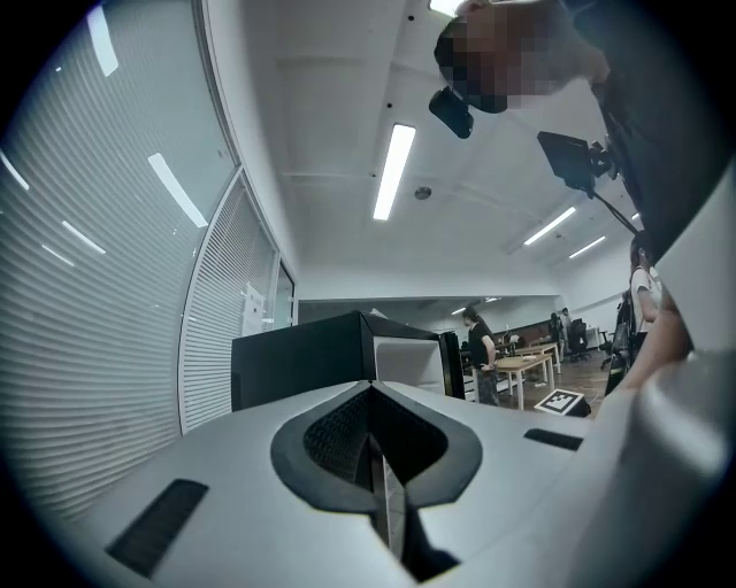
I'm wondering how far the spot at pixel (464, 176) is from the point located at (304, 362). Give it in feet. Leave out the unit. 10.9
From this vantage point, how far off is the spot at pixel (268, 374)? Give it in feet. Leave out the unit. 0.7
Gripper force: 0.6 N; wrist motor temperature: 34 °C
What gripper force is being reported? 0.6 N
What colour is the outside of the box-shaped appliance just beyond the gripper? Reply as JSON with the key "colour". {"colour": "black"}
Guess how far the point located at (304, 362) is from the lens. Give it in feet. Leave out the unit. 0.6
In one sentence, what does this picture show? A fisheye view from a gripper in an office-like room, with a black box-shaped appliance ahead, a person with a blurred face leaning in at the upper right, and other people and wooden tables in the background.
